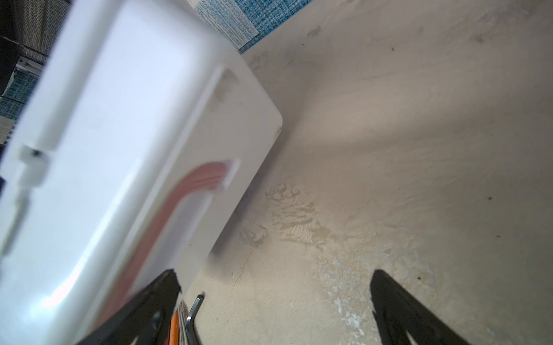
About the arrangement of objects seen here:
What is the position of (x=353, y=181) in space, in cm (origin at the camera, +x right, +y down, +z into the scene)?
(7.2, 0.8, 18.9)

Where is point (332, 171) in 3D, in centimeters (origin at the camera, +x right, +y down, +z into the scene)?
(5.7, -0.1, 20.5)

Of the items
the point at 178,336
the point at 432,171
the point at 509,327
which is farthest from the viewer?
the point at 178,336

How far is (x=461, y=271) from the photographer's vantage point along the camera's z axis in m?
0.128

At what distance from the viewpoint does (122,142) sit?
3.59 inches

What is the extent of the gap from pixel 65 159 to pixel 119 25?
0.219ft

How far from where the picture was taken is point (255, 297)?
22.1 cm

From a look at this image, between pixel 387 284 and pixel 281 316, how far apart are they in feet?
0.487

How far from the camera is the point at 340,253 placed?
177 mm

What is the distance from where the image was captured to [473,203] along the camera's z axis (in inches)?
5.24

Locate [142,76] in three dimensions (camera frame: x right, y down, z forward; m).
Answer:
(-0.060, -0.040, 0.087)

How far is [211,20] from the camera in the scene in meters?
0.413

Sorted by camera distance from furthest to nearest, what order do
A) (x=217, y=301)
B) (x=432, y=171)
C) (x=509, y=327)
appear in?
(x=217, y=301)
(x=432, y=171)
(x=509, y=327)

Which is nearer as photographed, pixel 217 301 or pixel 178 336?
pixel 217 301

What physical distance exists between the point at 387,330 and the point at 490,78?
0.587 feet

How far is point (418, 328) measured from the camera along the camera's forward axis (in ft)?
0.216

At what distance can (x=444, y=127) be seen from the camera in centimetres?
15.5

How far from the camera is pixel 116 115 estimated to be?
9.1cm

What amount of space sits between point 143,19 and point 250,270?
0.230m

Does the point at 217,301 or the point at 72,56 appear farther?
the point at 217,301

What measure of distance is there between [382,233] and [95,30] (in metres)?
0.211

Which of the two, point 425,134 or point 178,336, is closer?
point 425,134

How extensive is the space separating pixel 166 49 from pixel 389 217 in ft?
0.588
